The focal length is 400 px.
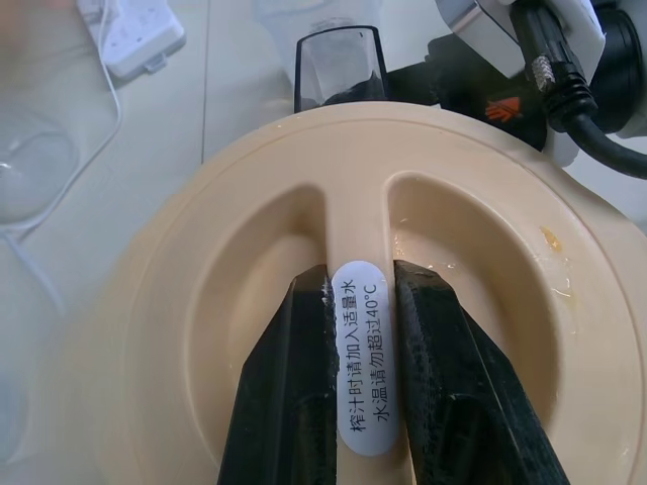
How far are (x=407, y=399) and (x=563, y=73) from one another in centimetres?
9.1

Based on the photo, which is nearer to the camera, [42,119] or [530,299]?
[530,299]

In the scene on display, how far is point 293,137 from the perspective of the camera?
0.12m

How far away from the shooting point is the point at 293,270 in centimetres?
11.8

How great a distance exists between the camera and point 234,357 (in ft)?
0.34

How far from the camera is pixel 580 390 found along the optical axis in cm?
8.5

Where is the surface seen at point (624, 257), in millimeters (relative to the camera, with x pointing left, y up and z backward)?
(-76, -4, -101)

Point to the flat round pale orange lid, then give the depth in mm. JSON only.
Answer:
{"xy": [475, 303], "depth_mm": 109}

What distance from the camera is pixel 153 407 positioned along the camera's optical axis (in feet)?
0.30

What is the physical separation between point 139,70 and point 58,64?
4.57 inches

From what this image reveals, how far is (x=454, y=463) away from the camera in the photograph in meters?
0.06

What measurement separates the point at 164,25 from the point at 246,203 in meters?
0.37

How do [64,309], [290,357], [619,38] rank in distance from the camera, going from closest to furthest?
1. [290,357]
2. [619,38]
3. [64,309]

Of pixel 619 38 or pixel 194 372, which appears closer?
pixel 194 372

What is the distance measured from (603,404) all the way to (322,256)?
73 mm

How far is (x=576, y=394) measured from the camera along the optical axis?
8.5cm

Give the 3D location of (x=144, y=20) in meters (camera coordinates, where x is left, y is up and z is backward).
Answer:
(0.183, 0.222, -0.398)

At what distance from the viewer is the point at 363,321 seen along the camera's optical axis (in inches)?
3.38
